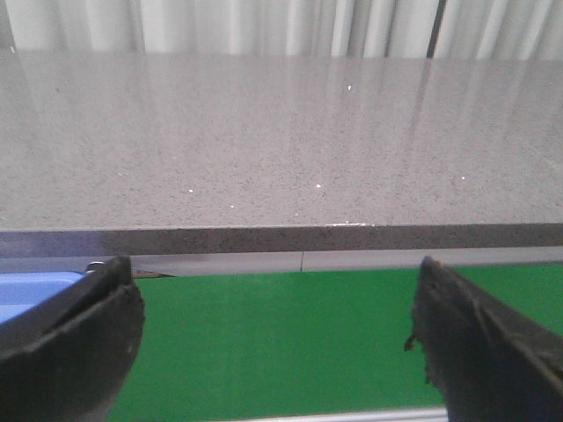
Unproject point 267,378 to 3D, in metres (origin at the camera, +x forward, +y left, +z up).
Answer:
(0.357, 0.012, -0.154)

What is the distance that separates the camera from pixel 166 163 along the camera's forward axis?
1.920 ft

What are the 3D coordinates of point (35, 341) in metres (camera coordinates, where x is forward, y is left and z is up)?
(0.068, 0.039, -0.024)

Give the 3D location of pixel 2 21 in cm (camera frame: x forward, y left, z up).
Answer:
(94.8, 61.2, 37.2)

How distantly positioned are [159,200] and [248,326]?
197 millimetres

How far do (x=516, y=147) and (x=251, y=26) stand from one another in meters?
0.638

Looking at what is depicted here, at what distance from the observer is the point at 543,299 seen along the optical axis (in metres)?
0.440

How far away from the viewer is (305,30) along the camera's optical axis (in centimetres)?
102.7

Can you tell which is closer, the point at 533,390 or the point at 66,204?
the point at 533,390

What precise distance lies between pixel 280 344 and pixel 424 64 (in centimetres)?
84.2

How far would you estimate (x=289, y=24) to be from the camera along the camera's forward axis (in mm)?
1011

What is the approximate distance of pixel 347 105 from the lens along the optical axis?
783mm

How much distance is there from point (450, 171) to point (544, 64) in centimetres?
69.0

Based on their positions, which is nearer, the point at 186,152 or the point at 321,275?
the point at 321,275

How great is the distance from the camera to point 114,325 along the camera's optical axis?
8.9 centimetres

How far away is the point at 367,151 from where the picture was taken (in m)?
0.637

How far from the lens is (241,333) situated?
15.40 inches

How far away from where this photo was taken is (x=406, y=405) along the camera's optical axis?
0.345 metres

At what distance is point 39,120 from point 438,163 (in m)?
0.605

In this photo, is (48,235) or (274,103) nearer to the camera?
(48,235)

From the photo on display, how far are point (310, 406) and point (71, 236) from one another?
303 millimetres

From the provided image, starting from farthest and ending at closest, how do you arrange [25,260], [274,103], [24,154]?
1. [274,103]
2. [24,154]
3. [25,260]

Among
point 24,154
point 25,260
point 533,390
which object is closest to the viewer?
point 533,390
